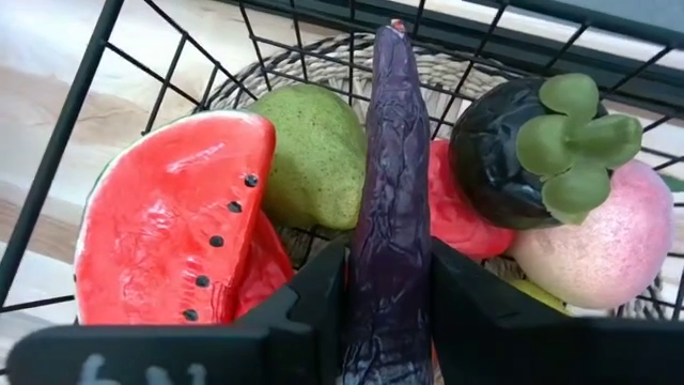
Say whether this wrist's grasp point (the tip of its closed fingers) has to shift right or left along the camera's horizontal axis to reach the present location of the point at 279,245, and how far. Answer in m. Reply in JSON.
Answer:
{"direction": "left", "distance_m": 0.039}

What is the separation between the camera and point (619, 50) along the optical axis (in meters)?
0.226

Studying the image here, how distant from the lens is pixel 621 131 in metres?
0.109

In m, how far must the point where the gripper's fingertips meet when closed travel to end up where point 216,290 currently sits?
0.061

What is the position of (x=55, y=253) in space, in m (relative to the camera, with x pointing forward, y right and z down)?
(0.272, -0.229, 0.047)

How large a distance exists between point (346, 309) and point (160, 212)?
0.080 meters

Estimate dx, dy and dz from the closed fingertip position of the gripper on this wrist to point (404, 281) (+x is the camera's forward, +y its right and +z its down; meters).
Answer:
(-0.024, 0.004, 0.003)

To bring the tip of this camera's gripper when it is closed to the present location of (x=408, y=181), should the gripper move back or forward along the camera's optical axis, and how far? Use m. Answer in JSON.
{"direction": "back", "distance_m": 0.020}

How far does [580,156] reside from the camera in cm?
11.8

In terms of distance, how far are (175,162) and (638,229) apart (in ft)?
0.650

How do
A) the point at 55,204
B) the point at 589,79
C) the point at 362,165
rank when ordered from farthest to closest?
the point at 55,204 > the point at 362,165 > the point at 589,79

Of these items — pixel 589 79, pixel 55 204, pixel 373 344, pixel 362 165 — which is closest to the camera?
pixel 373 344

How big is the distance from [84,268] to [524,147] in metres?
0.165

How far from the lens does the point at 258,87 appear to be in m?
0.257

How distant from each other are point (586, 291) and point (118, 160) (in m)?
0.204

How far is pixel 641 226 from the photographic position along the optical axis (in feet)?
0.511

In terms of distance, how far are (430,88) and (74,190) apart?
0.286m

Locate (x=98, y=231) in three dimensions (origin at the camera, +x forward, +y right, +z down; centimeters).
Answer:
(12.6, -9.0, 1.4)

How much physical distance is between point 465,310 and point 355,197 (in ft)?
0.311

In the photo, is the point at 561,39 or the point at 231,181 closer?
the point at 231,181

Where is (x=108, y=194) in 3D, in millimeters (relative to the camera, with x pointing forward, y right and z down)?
(125, -86, 0)

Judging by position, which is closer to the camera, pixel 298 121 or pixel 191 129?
pixel 191 129

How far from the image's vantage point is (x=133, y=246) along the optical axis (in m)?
0.126

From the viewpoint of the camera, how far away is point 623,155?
0.374 ft

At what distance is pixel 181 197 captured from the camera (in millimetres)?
124

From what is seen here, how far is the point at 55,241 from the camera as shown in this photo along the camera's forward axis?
27.3 centimetres
